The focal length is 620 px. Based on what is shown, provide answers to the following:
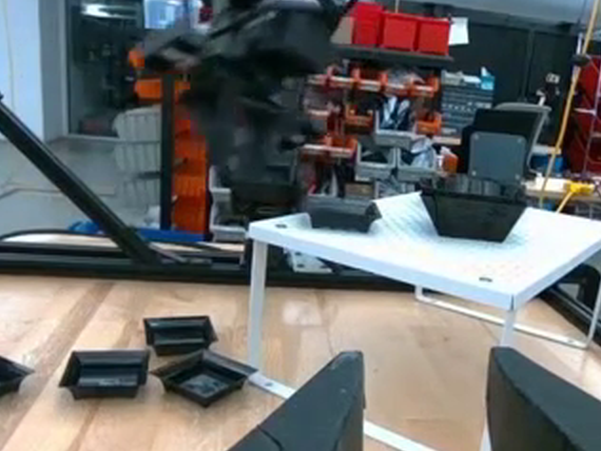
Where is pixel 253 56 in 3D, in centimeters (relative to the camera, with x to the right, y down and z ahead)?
(-3.7, -13.9, 52.3)

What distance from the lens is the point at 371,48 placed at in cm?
213.9

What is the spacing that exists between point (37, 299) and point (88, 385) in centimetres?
22.3

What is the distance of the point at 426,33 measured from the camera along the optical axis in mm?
2151

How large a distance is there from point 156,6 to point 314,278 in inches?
83.21

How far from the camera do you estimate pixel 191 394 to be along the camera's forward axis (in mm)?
478

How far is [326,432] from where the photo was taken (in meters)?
0.072

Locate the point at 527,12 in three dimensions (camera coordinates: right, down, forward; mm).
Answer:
(1700, -1583, 4528)

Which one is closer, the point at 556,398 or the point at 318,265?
the point at 556,398

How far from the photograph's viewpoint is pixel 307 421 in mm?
75

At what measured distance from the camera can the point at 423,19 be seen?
2136 millimetres

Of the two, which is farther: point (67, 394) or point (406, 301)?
point (406, 301)

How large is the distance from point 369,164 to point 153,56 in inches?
71.80

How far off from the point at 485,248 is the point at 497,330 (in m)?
0.240

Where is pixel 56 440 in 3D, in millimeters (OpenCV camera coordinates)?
(-163, 145, 419)

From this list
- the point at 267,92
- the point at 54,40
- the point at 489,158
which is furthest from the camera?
the point at 54,40

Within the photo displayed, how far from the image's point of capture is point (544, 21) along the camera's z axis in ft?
14.765

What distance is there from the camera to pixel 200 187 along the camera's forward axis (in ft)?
8.601

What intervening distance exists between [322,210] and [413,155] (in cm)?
184.5

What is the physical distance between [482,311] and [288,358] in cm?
28.9

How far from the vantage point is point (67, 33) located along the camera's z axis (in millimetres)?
4556

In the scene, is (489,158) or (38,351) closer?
(38,351)

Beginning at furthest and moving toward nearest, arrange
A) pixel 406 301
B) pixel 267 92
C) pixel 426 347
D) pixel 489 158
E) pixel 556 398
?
1. pixel 489 158
2. pixel 406 301
3. pixel 426 347
4. pixel 267 92
5. pixel 556 398
